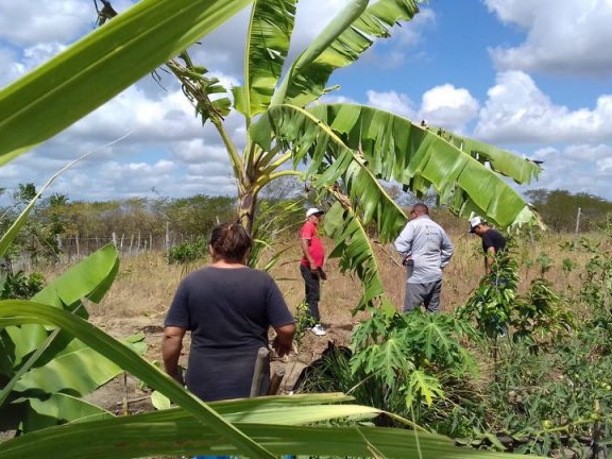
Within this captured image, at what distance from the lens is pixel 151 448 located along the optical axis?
40.1 inches

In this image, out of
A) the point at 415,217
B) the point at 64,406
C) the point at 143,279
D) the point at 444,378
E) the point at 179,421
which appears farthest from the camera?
the point at 143,279

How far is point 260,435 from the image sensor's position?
1.04 meters

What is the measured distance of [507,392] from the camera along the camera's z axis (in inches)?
159

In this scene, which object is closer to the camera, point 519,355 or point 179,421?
point 179,421

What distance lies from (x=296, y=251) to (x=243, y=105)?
1131cm

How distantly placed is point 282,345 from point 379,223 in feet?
4.97

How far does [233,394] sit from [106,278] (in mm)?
927

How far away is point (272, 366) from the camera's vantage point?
7.10 m

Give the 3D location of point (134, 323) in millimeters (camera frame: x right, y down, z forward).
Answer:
(-2624, 1441, 10018)

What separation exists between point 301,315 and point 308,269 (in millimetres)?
934

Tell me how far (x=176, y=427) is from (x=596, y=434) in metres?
3.31

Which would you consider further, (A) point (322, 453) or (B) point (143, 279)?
(B) point (143, 279)

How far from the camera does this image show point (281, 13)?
18.9ft

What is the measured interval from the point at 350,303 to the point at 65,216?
50.8 ft

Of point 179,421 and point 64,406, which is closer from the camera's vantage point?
point 179,421

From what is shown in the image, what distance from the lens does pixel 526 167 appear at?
4909 mm

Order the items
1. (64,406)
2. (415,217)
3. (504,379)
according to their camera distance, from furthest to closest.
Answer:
1. (415,217)
2. (504,379)
3. (64,406)

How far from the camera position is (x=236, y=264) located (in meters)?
3.59

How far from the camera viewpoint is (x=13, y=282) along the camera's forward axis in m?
6.48

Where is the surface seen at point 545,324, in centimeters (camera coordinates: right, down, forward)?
(189, 75, 501)

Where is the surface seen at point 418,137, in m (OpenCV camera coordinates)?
(0.86, -0.70, 4.92)

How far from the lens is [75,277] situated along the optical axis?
3523 mm
